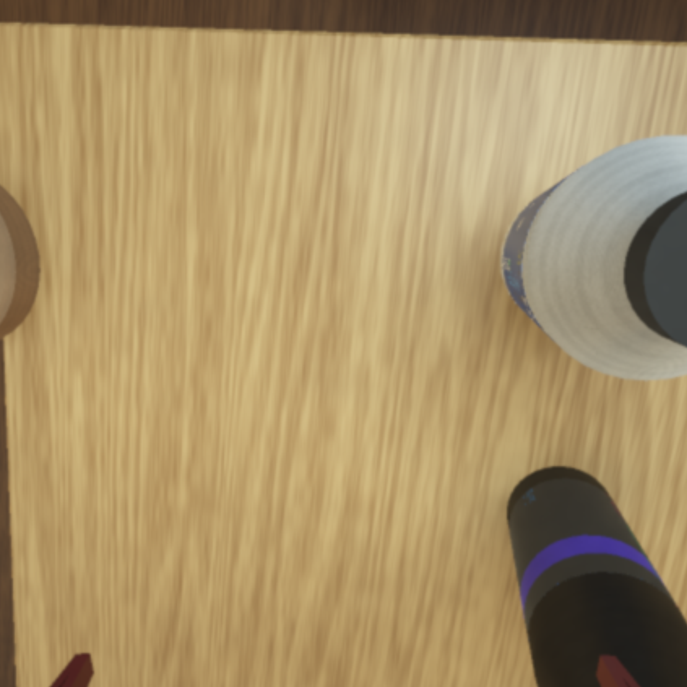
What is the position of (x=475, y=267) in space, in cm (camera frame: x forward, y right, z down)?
(25.3, 5.7, -3.3)

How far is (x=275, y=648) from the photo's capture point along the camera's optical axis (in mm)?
303

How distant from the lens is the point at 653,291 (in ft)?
0.333

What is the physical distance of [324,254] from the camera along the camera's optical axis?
0.264 m

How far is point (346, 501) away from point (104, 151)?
0.204 metres

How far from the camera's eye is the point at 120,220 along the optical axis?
281mm

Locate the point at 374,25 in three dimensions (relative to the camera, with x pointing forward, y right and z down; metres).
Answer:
(0.856, 0.044, -0.456)

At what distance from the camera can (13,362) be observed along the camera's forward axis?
12.04 inches

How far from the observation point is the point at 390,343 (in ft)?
0.869

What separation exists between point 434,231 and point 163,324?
138 mm

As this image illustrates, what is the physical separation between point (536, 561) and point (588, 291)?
11.1 centimetres

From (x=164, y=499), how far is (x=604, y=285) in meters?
0.251

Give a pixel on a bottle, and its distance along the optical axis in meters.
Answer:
(606,613), 0.156 meters

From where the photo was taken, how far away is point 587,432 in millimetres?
254

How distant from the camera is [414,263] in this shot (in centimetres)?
25.7
